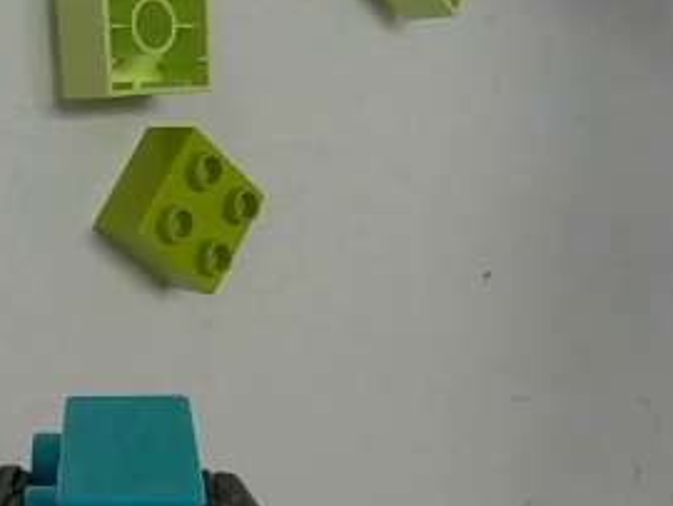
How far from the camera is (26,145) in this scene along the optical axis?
23.3cm

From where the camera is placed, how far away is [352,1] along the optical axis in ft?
1.032

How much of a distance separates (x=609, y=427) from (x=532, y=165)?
149 mm

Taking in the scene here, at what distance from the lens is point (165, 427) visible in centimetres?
13.9

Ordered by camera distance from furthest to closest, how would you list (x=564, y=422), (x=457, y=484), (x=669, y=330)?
1. (x=669, y=330)
2. (x=564, y=422)
3. (x=457, y=484)

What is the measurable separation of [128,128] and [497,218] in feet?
0.576

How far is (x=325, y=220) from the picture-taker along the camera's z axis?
31.6 cm

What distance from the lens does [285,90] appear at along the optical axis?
0.974ft

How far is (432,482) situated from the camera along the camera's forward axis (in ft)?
1.239

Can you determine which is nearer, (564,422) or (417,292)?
(417,292)

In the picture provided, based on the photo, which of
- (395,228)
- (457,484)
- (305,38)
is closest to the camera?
(305,38)

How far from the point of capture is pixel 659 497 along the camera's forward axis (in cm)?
53.2

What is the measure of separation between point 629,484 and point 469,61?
250 mm

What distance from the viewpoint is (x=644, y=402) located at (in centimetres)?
50.4

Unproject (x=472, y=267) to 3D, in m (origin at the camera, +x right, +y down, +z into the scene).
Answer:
(0.049, 0.007, 0.380)

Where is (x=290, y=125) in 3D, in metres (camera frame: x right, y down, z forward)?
(-0.014, -0.037, 0.300)

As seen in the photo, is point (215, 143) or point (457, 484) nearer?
point (215, 143)

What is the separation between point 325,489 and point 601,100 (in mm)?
206

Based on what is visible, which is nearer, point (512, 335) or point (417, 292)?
point (417, 292)

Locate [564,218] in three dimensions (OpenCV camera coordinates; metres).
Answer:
(0.090, -0.013, 0.425)

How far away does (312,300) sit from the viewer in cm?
31.6

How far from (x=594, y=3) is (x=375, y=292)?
16.1cm

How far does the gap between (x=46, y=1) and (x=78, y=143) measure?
1.35 inches
